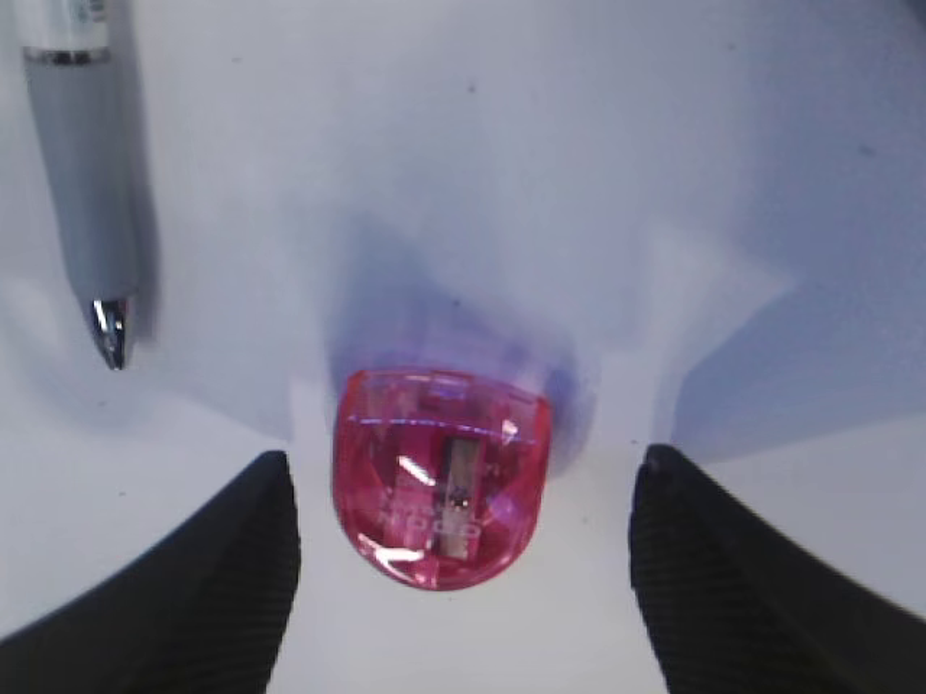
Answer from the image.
[request] Tell me the horizontal and vertical moves to align the end effector with the grey pen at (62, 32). Reply in plain English.
[reply] For the TCP to aim directly at the grey pen, the required in-plane correction is 6 cm to the left and 7 cm up.
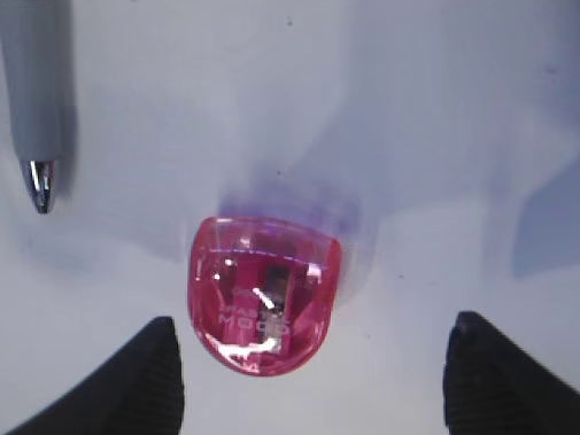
[request] Tell me the horizontal and vertical moves to align the end effector with the pink translucent pencil sharpener. Reply in plain English.
[reply] For the TCP to aim directly at the pink translucent pencil sharpener, the required in-plane correction is 1 cm to the left and 0 cm up.
